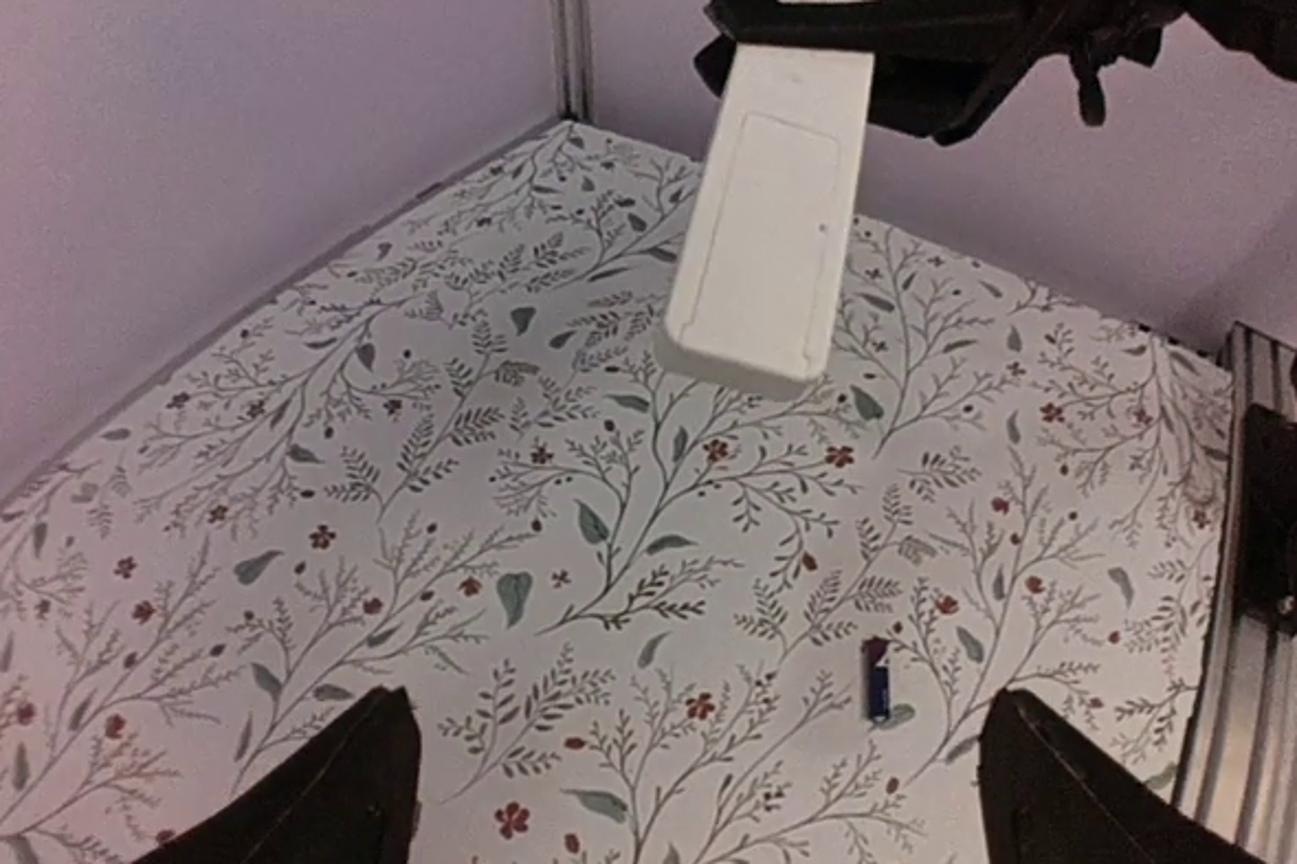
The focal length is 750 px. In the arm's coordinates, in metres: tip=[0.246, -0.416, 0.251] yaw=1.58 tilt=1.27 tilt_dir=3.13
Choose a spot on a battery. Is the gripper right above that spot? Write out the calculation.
Battery: pixel (876, 680)
Going straight down, the gripper lands: below the picture
Gap right in the picture ≈ 0.100 m
Gap up in the picture ≈ 0.111 m
Picture right, in the arm's axes = (cos(yaw), sin(yaw)) = (cos(1.58), sin(1.58)) = (-0.009, 1.000)
Picture up, in the arm's axes = (-sin(yaw), cos(yaw)) = (-1.000, -0.009)
Move = gap right × picture right + gap up × picture up = 0.100 × (-0.009, 1.000) + 0.111 × (-1.000, -0.009) = (-0.112, 0.099) m
Target = tip + move = (0.246, -0.416) + (-0.112, 0.099) = (0.134, -0.317) m
Length of the move = √((-0.112)² + 0.099²) = 0.149 m
Lined up (within 0.02 m)? 0.149 ≥ 0.02, so no
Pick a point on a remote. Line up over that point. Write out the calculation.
Remote: pixel (770, 227)
Going straight down, the gripper lands: below the picture
Gap right in the picture ≈ 0.014 m
Gap up in the picture ≈ 0.103 m
Picture right, in the arm's axes = (cos(yaw), sin(yaw)) = (cos(1.58), sin(1.58)) = (-0.009, 1.000)
Picture up, in the arm's axes = (-sin(yaw), cos(yaw)) = (-1.000, -0.009)
Move = gap right × picture right + gap up × picture up = 0.014 × (-0.009, 1.000) + 0.103 × (-1.000, -0.009) = (-0.103, 0.013) m
Target = tip + move = (0.246, -0.416) + (-0.103, 0.013) = (0.143, -0.403) m
Length of the move = √((-0.103)² + 0.013²) = 0.104 m
Lined up to begin with (within 0.02 m)? 0.104 ≥ 0.02, so no
